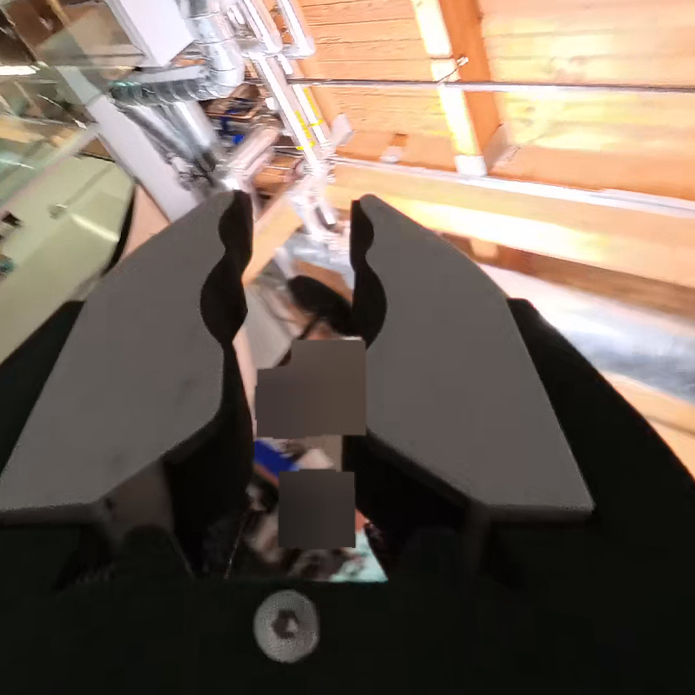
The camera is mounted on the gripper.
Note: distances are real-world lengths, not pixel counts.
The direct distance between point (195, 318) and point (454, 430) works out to 4.2 cm.
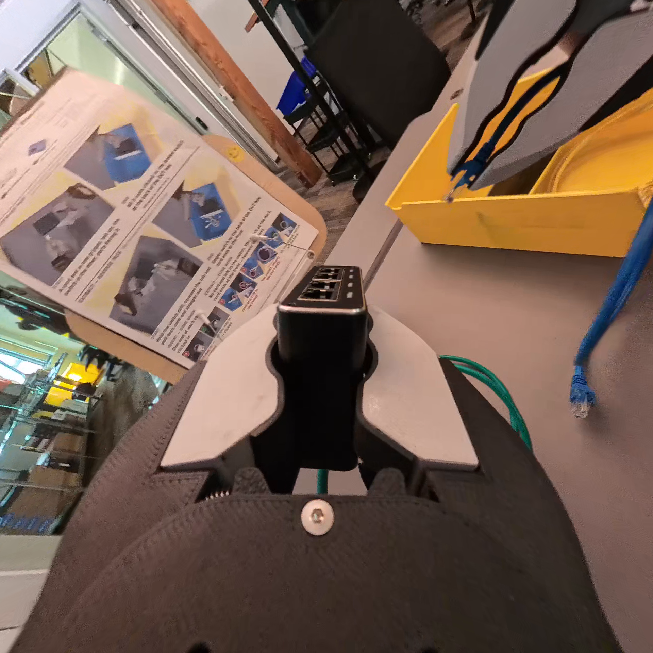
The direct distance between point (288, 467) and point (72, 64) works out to 589.7 cm.
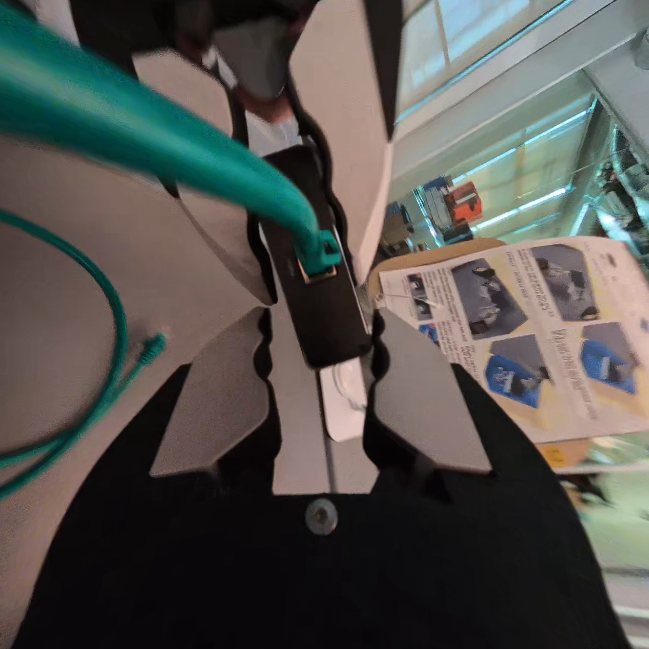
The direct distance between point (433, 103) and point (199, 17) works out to 369.0 cm.
